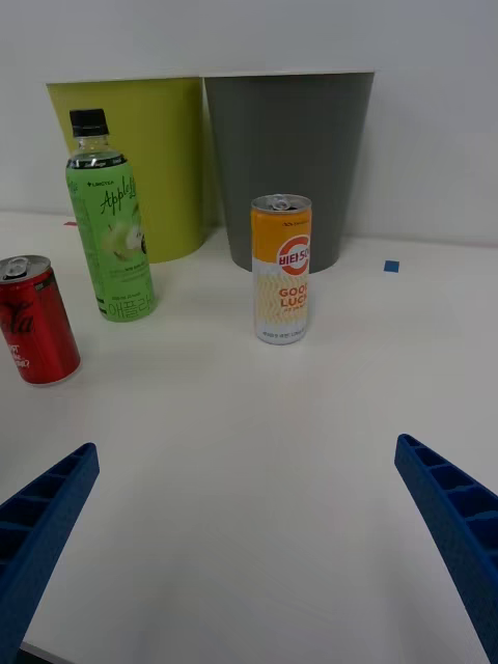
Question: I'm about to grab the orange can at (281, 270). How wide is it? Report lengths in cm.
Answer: 5.1 centimetres

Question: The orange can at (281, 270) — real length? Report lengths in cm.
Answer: 13.8 centimetres

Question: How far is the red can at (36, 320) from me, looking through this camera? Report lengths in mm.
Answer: 327 millimetres

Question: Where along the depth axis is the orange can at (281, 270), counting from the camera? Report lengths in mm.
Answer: 357 millimetres

